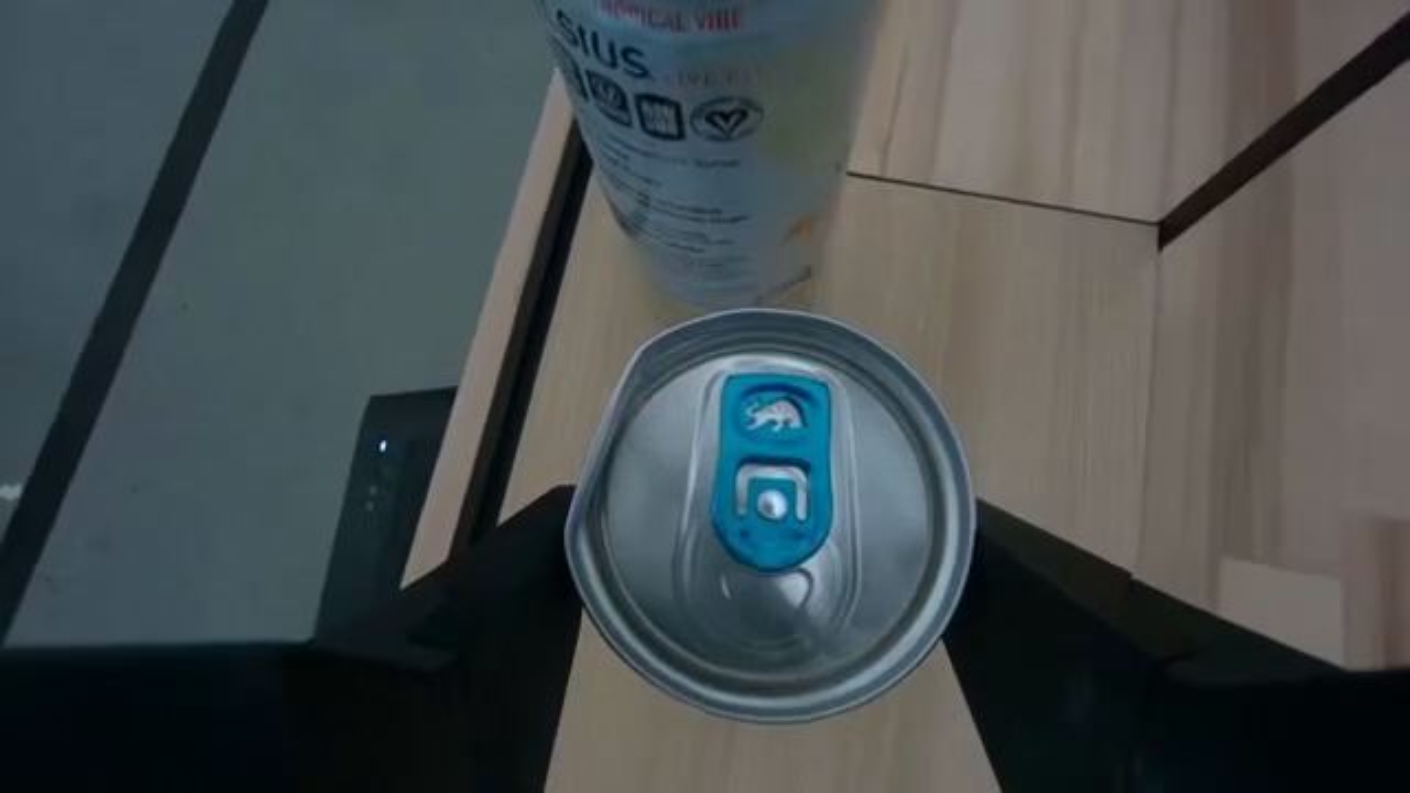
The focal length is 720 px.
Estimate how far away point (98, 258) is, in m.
1.131
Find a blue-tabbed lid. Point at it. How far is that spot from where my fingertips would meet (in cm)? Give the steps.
Where the fingertips would meet: pixel (775, 527), depth ~ 11.0 cm
Blue-tabbed lid: pixel (772, 498), depth ~ 8.3 cm
Ahead = object depth - fingertip depth = 8.3 - 11.0 = -2.7 cm
Right of the fingertips ~ -0.3 cm
Down from the fingertips ~ -0.8 cm
Total distance = sqrt(ahead**2 + right**2 + down**2) = sqrt((-2.7)**2 + (-0.3)**2 + (-0.8)**2) = 2.8 cm
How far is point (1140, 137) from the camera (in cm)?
29.3
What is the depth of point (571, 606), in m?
0.084
